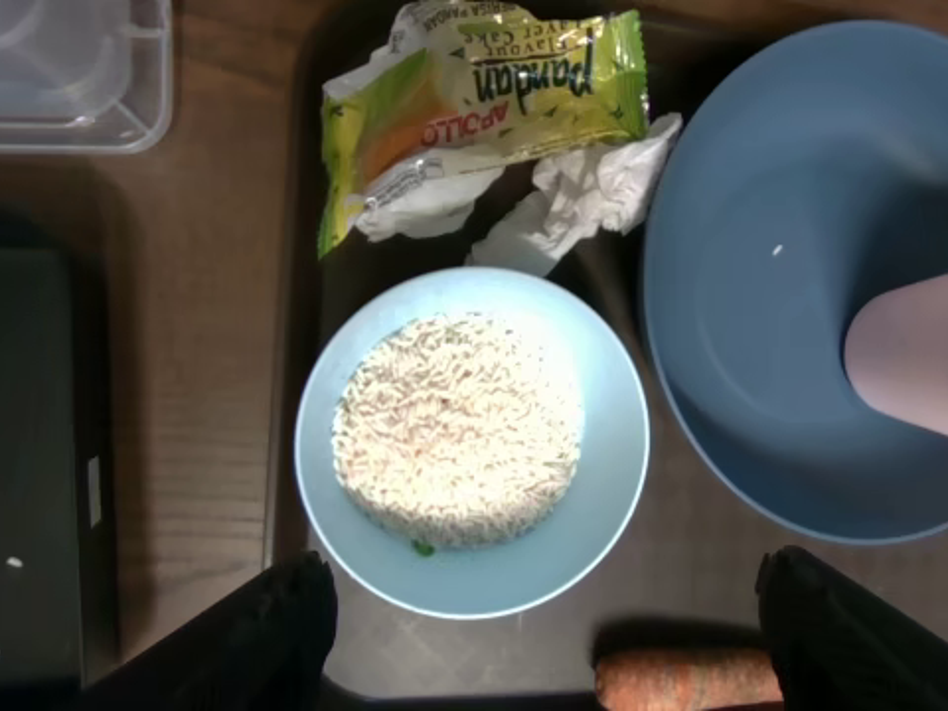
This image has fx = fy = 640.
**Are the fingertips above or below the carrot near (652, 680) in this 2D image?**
above

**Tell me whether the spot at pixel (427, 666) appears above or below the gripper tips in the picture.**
below

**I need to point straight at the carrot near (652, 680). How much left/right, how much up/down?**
1.8 in right, then 6.4 in down

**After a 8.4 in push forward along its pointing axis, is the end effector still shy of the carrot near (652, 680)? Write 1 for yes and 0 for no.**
0

